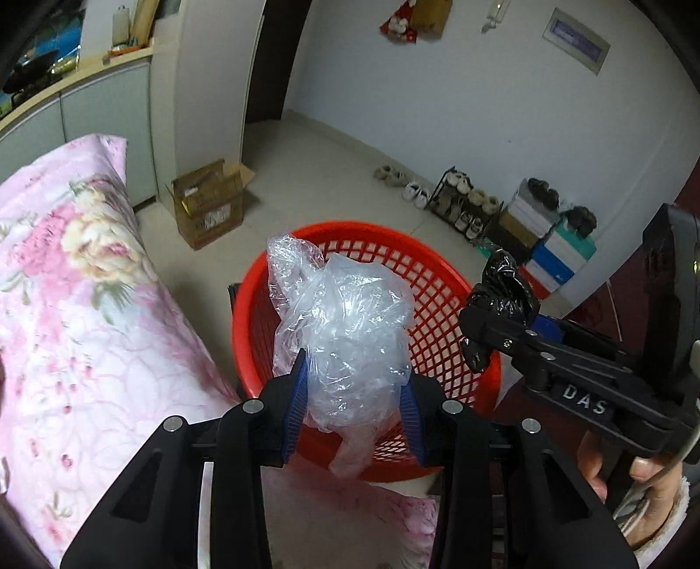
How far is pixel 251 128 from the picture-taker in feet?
5.594

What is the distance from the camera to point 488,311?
0.136 meters

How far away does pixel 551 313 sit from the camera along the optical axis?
134.7 centimetres

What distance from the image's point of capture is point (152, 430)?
0.084m

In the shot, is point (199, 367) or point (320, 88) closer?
point (199, 367)

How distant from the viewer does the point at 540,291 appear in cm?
142.3

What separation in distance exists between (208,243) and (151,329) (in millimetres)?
1008

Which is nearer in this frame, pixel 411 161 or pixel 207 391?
pixel 207 391

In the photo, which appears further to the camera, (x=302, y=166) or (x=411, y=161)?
(x=411, y=161)

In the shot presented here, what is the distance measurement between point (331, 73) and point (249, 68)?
1.209m

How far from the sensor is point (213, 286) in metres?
0.889

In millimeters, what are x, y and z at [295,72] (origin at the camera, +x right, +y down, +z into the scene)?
(-447, -1802, 1659)

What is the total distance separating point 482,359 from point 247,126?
2.251 meters

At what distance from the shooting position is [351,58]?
139.1cm

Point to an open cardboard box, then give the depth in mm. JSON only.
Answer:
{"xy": [210, 206], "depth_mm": 873}

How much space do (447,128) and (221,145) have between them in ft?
4.368

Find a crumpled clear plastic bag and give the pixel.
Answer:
(350, 333)

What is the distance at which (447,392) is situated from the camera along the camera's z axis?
225mm

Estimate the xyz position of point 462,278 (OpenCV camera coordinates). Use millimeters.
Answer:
(104, -12, 235)

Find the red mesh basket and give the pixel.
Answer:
(438, 263)

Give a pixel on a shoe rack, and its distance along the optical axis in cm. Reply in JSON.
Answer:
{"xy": [464, 206], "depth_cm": 144.7}

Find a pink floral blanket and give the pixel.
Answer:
(66,285)
